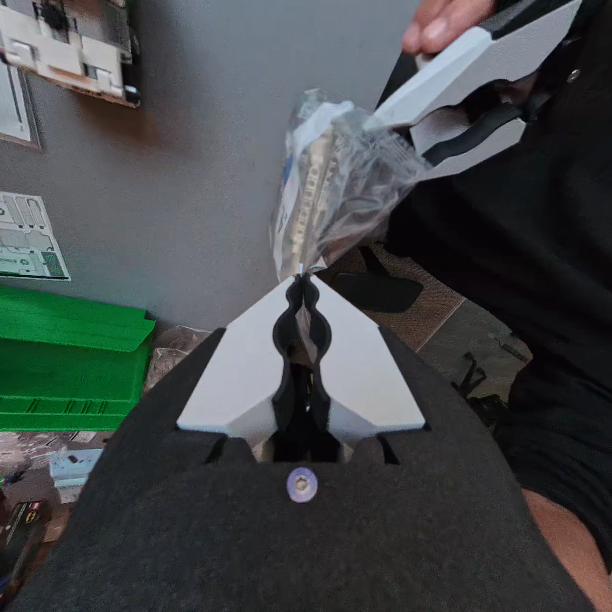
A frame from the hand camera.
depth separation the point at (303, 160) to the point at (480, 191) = 24 cm
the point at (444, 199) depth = 41 cm
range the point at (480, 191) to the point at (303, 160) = 36 cm
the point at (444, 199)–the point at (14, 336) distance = 61 cm
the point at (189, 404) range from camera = 7 cm
